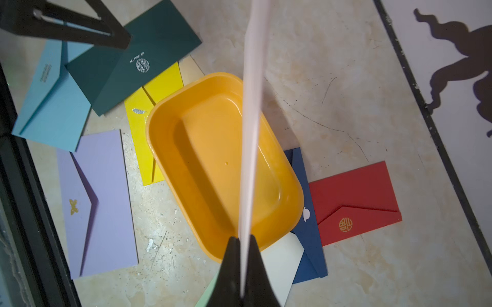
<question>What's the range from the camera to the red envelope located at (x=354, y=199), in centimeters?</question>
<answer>32.5 cm</answer>
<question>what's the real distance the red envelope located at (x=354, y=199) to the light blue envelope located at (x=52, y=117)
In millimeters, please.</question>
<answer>563 mm</answer>
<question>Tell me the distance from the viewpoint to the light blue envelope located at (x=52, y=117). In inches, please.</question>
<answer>11.8 in</answer>
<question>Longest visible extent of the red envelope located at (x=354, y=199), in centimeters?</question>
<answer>15.9 cm</answer>
